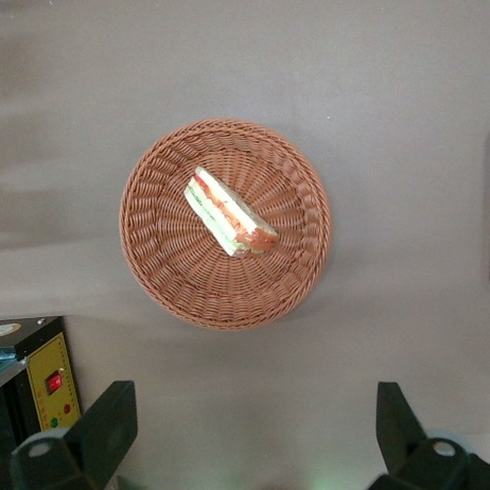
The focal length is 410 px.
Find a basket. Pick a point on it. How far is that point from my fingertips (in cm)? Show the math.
Where the fingertips would meet: at (259, 388), depth ≈ 16.3 cm
Basket: at (215, 291), depth ≈ 62.7 cm
Forward = object depth − fingertip depth = 62.7 − 16.3 = 46.4 cm
Right of the fingertips ≈ -10.1 cm
Down from the fingertips ≈ 0.0 cm
Total distance = √(forward² + right² + down²) = √(46.4² + (-10.1)² + 0.0²) = 47.5 cm
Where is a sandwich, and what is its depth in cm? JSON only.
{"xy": [239, 229], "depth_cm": 49.9}
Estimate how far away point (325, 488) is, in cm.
71.3
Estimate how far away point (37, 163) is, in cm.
60.1
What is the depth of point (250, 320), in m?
0.599
